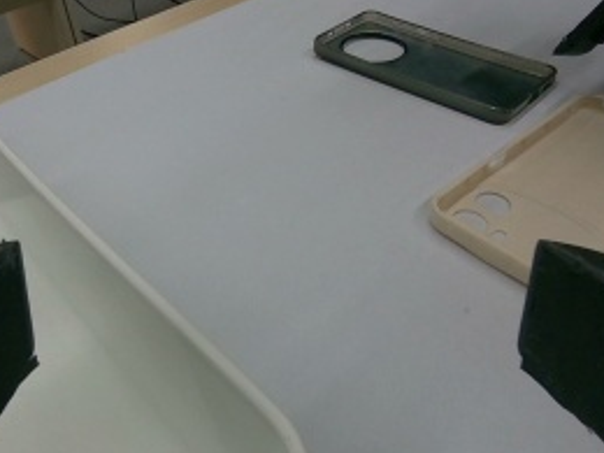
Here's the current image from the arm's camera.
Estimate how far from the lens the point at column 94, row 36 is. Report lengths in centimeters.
It's about 202.4 centimeters away.
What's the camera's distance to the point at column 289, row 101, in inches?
It's 14.6 inches away.
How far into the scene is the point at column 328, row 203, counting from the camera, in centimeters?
Close to 28.8 centimeters.
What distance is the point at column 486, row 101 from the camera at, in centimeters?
Roughly 36.0 centimeters from the viewpoint.
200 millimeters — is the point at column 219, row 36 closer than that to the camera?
No
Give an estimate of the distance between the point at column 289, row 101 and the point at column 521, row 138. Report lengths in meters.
Close to 0.154 meters.
